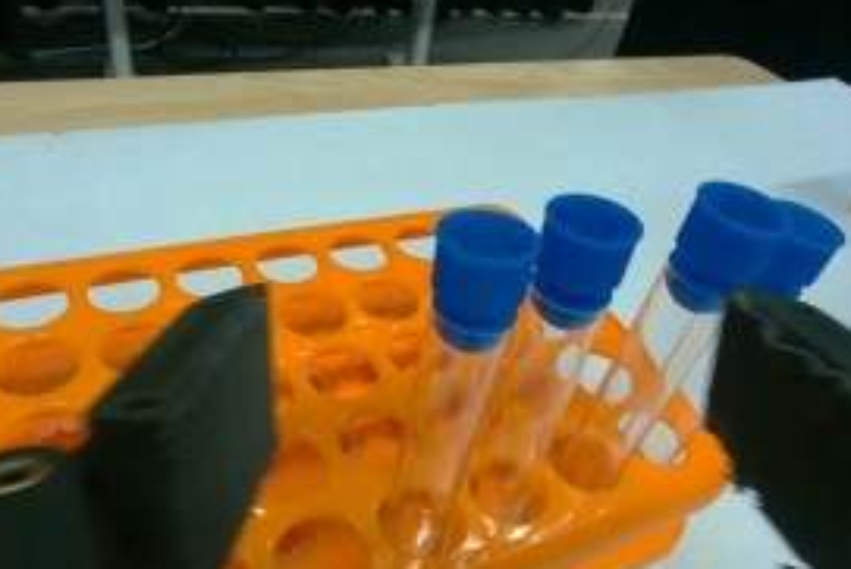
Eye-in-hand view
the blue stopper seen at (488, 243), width 1.4 cm, roughly.
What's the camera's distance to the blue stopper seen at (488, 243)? That's 10.6 cm.
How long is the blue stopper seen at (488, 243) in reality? Maybe 2.3 cm.
